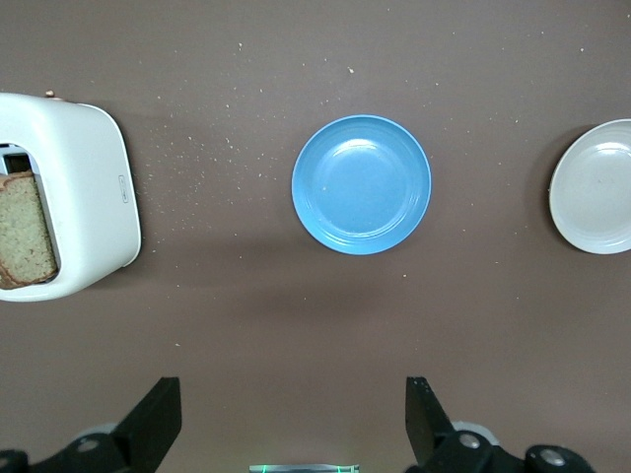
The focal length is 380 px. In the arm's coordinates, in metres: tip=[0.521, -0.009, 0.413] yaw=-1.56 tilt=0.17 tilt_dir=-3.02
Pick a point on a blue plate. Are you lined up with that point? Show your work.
Blue plate: pixel (362, 176)
Where the gripper would land: (306, 213)
Gap right in the image ~ 0.083 m
Gap up in the image ~ 0.050 m
Image right, in the arm's axes = (cos(yaw), sin(yaw)) = (cos(-1.56), sin(-1.56)) = (0.011, -1.000)
Image up, in the arm's axes = (-sin(yaw), cos(yaw)) = (1.000, 0.011)
Move = gap right * image right + gap up * image up = 0.083 * (0.011, -1.000) + 0.050 * (1.000, 0.011) = (0.051, -0.082) m
New position = tip + move = (0.521, -0.009) + (0.051, -0.082) = (0.572, -0.091) m
Distance to move = sqrt(0.051**2 + (-0.082)**2) = 0.097 m
Lined up (within 0.02 m)? 0.097 >= 0.02, so no
